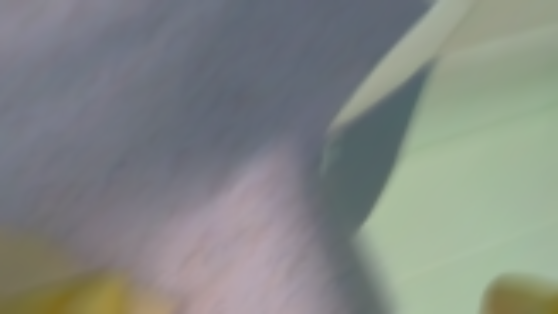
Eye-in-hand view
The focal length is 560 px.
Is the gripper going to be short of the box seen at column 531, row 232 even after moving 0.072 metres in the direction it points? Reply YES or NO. YES
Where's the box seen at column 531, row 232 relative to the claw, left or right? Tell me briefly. I'm going with right.
